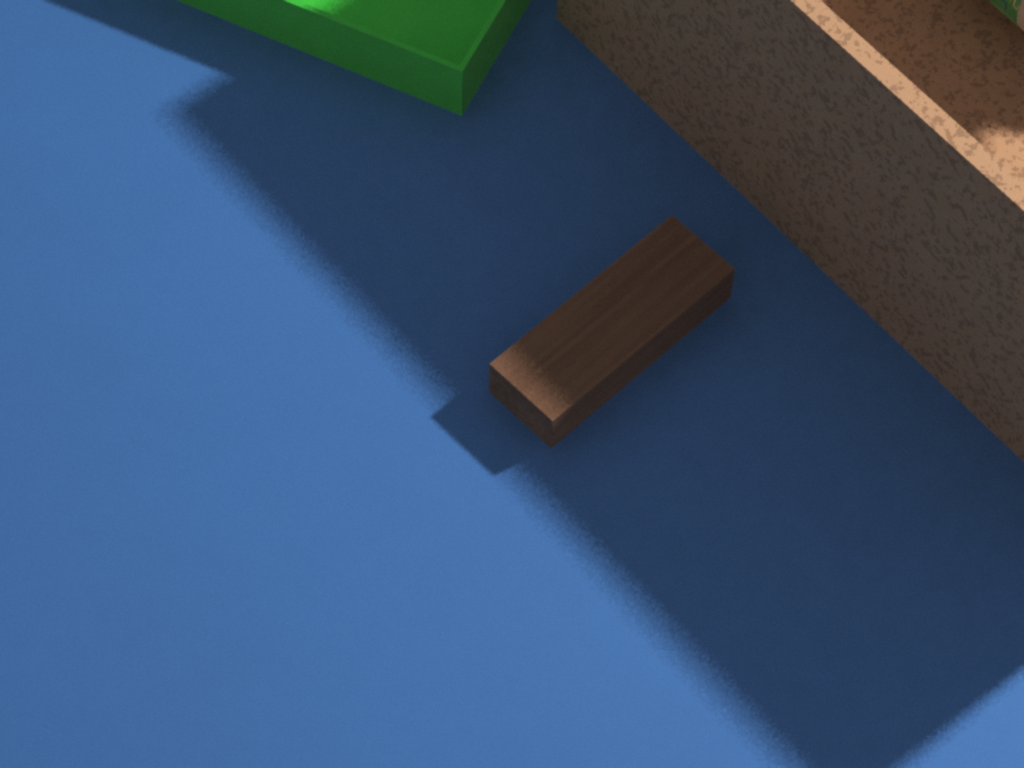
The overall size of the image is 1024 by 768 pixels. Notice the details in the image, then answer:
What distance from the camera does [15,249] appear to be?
0.990 metres

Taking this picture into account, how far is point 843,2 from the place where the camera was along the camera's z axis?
3.440 ft

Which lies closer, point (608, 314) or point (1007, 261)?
point (1007, 261)

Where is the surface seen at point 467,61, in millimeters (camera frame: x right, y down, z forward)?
(-16, -115, 1002)

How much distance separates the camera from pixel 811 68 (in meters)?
0.916

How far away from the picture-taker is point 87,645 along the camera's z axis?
0.914 m

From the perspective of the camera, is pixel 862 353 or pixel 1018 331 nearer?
pixel 1018 331

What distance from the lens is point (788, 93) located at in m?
0.938

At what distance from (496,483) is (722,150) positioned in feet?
0.498

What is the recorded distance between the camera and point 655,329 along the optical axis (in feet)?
3.138

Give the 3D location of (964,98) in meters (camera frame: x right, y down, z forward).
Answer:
(0.166, -0.105, 1.028)

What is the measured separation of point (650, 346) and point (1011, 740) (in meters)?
0.180

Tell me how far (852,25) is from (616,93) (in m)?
0.094

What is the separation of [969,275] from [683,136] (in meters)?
0.148

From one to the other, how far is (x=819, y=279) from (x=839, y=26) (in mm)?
122

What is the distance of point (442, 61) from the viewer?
100.2cm

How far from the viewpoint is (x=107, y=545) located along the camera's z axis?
932 millimetres

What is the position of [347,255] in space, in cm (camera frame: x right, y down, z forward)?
(-5.8, -4.6, 99.2)

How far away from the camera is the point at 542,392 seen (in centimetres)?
94.3

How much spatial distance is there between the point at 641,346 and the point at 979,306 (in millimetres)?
115
